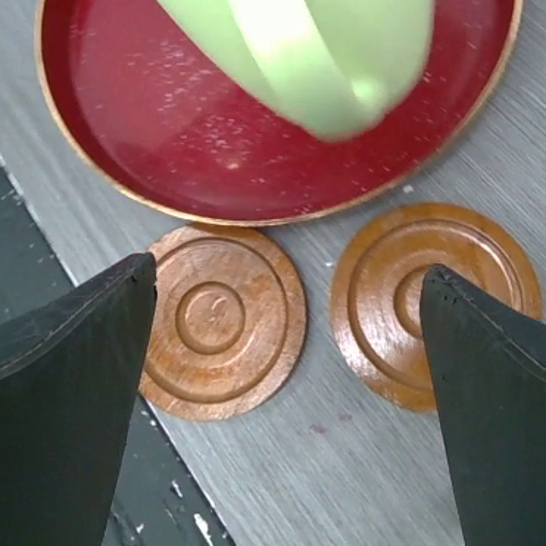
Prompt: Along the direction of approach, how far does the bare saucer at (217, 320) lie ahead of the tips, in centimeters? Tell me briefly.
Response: To be level with the bare saucer at (217, 320), the gripper must still advance 7.3 centimeters.

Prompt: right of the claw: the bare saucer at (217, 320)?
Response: nope

